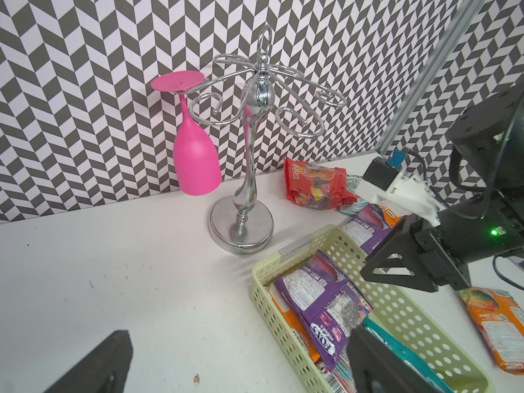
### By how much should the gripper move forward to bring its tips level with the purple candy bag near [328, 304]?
About 20.5 centimetres.

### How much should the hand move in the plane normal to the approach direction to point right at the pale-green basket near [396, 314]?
27.3 centimetres right / 23.0 centimetres down.

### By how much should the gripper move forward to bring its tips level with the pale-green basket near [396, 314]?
About 19.7 centimetres.

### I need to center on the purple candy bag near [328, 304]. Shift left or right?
Right.

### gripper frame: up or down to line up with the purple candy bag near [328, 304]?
Down.

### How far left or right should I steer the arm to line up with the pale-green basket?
27.3 centimetres right.

